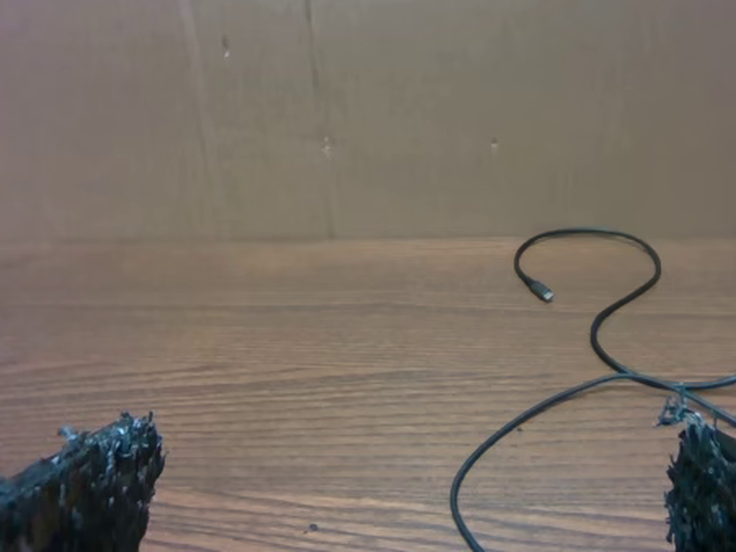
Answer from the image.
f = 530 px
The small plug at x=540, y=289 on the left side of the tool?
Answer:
no
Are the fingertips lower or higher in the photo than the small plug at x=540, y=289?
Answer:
lower
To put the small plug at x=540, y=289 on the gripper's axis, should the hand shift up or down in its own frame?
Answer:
down
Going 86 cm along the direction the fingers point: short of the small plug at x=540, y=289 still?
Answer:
no
